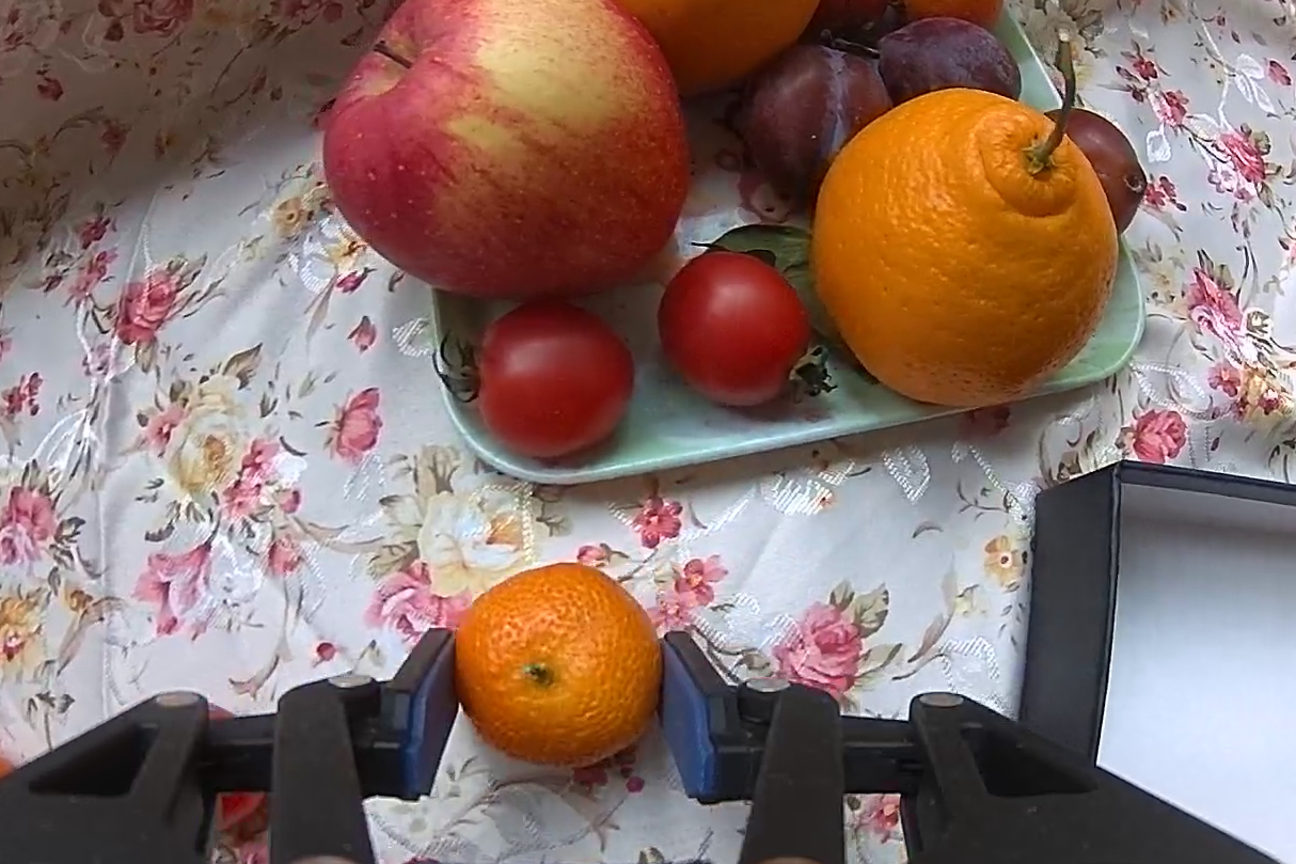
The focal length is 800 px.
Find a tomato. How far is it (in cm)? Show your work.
Pixel: (732, 325)
Endpoints: (663, 293), (797, 360)
Span in the image = √((797 - 663)² + (360 - 293)²) = 150 px
True span ≈ 3.2 cm
Distance from the camera = focal length · true span / span in the image = 800 · 3.2 / 150 = 17.1 cm
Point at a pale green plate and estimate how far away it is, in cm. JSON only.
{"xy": [667, 426], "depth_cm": 18.3}
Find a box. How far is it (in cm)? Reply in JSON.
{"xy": [1213, 624], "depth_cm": 15.5}
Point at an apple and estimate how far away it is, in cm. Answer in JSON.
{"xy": [507, 142], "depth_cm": 13.1}
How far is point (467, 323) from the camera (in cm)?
18.9
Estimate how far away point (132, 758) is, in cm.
7.5
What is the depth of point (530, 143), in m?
0.131
